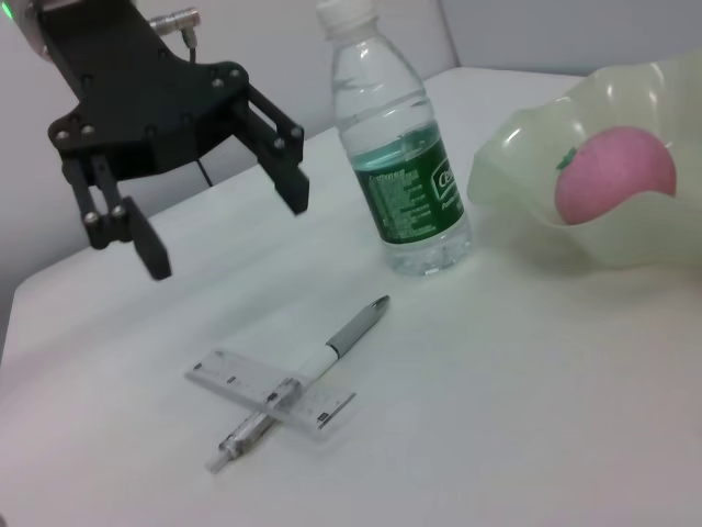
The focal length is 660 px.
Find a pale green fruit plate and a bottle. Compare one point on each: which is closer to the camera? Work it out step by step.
Pale green fruit plate: at (654, 227), depth: about 32.1 cm
Bottle: at (386, 123), depth: about 39.1 cm
Comparison: 32.1 < 39.1
Closer: pale green fruit plate
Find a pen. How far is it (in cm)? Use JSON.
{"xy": [239, 441], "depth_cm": 34.7}
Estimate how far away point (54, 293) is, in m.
0.67
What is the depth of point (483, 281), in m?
0.41
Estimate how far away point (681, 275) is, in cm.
34.8
